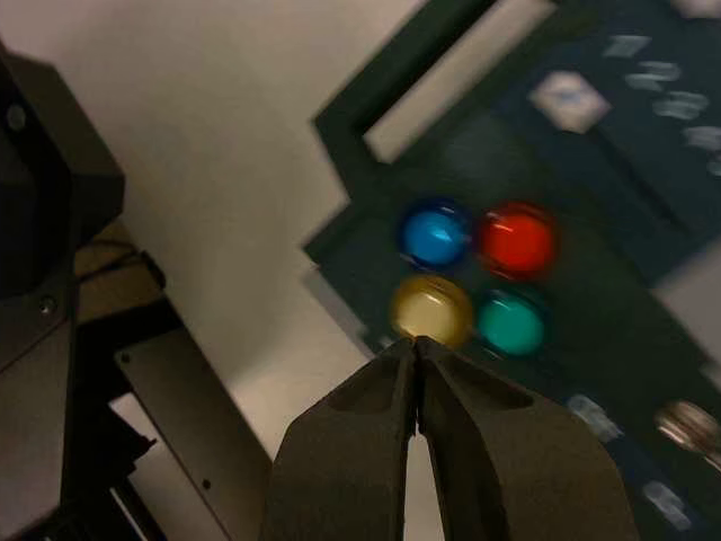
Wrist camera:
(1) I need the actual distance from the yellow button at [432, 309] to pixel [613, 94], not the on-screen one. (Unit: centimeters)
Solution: 10.8 cm
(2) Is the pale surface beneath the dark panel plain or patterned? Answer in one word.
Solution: Plain
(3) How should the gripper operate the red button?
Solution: Keep the jaws closed and press straight down on the middle of the red button.
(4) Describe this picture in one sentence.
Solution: A dark gripper is held over a dark panel with blue, red, yellow and green round buttons, a white-tipped slider or lever and a handle-like opening, all on a pale surface.
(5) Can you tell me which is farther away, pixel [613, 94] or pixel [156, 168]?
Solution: pixel [156, 168]
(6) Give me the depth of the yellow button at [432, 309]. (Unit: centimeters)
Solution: 19.9 cm
